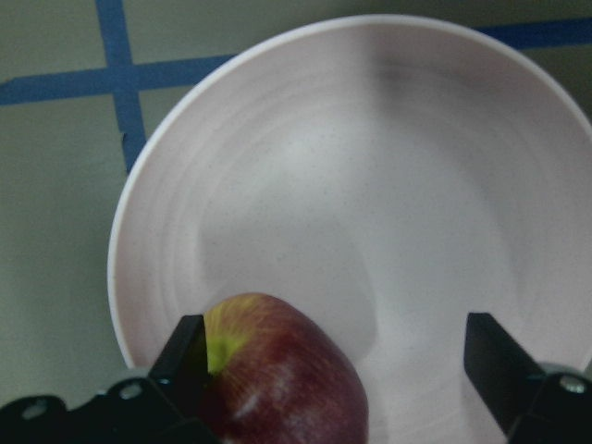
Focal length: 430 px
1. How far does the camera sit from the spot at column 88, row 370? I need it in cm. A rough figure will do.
20 cm
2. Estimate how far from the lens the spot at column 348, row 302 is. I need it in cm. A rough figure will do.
19 cm
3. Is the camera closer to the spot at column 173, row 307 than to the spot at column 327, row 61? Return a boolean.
False
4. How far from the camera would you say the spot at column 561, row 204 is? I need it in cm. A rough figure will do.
17 cm
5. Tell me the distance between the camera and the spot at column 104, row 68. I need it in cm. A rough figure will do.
17 cm
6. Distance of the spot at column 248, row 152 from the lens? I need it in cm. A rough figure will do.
17 cm
